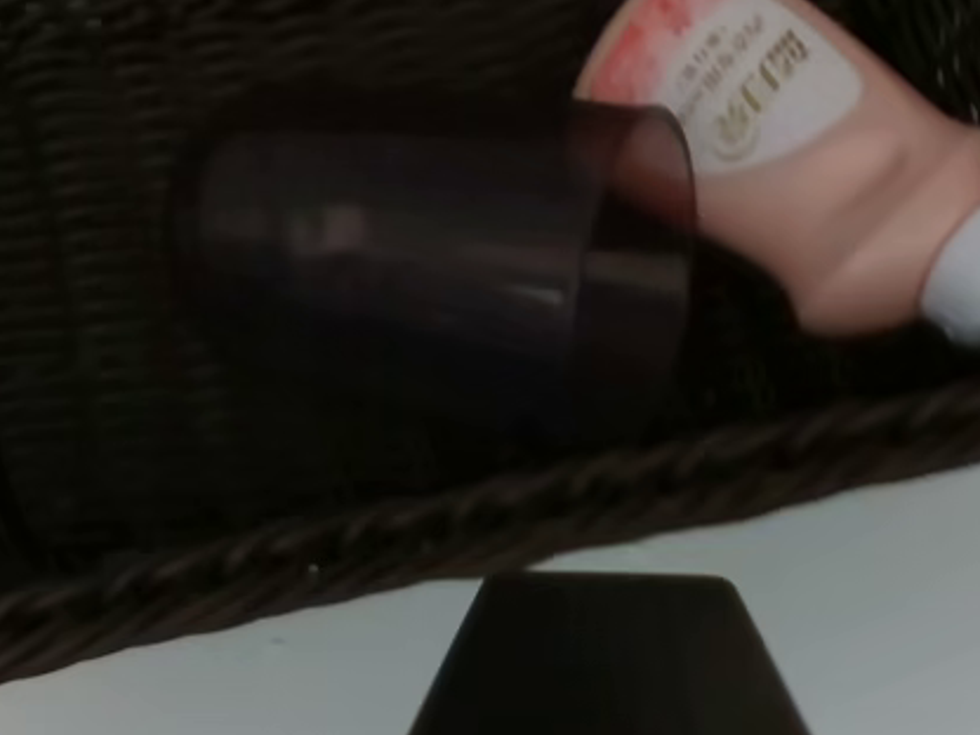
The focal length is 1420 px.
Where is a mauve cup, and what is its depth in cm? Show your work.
Position in the image: (472, 260)
Opposite edges: (419, 411), (439, 105)
Apparent span = sqrt((439 - 419)^2 + (411 - 105)^2) = 307 px
True span: about 5.5 cm
Depth = focal length * true span / apparent span = 1420 * 5.5 / 307 = 25.4 cm
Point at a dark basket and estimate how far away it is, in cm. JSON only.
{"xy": [43, 484], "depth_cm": 30.8}
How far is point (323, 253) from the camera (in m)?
0.249
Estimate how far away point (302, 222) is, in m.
0.249
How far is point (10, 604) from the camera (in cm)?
22.8
